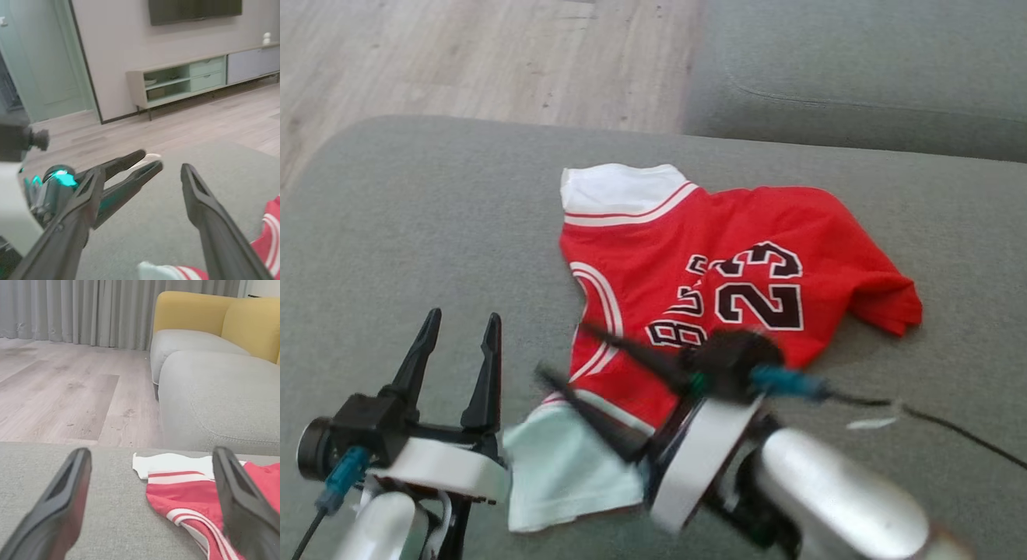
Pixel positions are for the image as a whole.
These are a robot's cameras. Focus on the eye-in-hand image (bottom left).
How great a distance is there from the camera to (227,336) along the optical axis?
252.0 cm

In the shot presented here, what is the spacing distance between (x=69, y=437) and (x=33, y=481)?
0.974 m

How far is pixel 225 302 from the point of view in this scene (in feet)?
8.739

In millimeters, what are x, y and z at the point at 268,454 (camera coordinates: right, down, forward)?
(269, 71, 639)

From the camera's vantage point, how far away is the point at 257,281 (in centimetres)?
288.6

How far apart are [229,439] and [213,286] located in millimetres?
3236

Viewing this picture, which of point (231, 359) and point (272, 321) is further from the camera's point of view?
point (272, 321)

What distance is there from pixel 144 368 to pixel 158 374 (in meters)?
0.830

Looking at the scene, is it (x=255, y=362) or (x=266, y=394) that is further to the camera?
(x=255, y=362)

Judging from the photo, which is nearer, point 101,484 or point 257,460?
point 101,484

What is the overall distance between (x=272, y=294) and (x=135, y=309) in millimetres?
1534

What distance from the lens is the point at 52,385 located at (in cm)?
198.5

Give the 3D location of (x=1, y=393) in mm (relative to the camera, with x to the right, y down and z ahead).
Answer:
(-778, -150, 1776)

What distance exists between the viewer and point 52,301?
3.494 m

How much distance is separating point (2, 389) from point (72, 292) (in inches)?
79.68

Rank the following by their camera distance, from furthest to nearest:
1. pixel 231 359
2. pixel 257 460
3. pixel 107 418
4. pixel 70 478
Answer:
pixel 107 418, pixel 231 359, pixel 257 460, pixel 70 478

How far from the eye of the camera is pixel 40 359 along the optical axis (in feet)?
8.846

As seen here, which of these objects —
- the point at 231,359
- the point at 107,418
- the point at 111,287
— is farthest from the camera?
the point at 111,287

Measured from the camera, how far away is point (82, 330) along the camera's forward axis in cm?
360.2

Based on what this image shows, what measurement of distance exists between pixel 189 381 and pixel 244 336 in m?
1.301

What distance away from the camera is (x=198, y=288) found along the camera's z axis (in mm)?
3448

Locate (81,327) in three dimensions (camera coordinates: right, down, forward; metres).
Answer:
(-0.660, -1.051, 3.588)

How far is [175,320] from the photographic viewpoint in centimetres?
278.9
